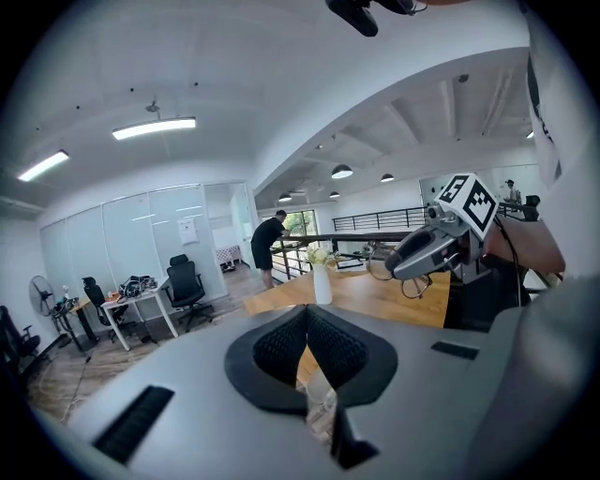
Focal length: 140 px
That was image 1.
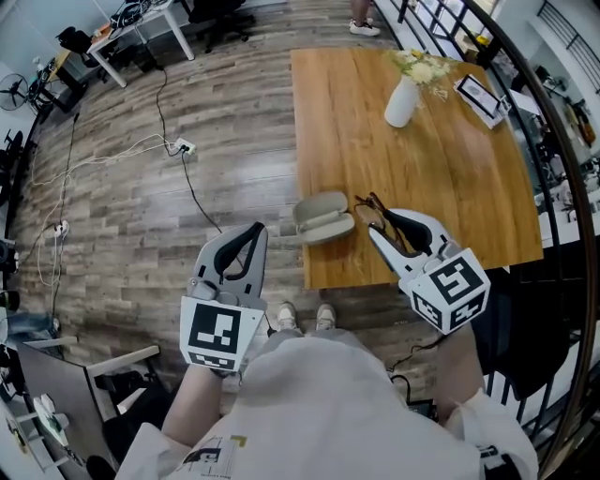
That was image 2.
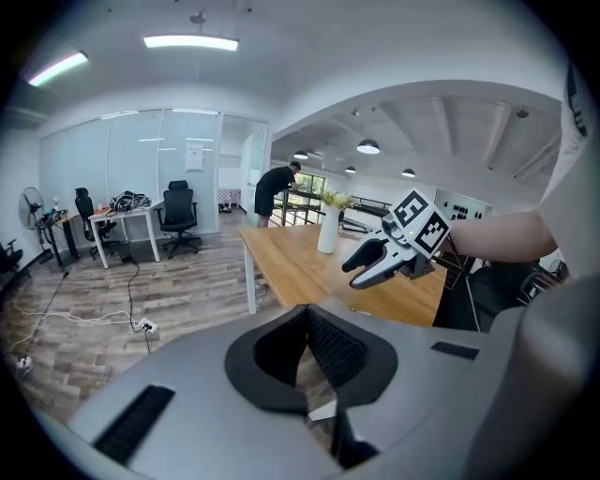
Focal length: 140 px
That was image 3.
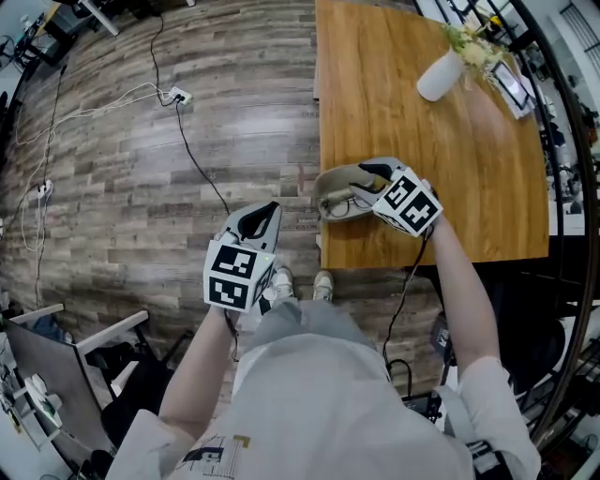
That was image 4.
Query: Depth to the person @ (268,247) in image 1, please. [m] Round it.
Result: ~2.4 m
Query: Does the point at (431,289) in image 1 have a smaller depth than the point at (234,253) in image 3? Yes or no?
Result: yes
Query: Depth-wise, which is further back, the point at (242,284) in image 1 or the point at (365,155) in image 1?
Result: the point at (365,155) in image 1
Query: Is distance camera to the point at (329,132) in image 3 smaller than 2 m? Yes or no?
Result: no
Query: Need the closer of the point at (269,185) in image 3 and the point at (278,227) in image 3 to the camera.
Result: the point at (278,227) in image 3
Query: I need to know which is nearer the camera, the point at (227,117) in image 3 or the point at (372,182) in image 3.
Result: the point at (227,117) in image 3
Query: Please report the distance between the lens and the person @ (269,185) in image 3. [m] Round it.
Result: ~2.2 m
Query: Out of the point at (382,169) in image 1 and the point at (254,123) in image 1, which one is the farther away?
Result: the point at (382,169) in image 1
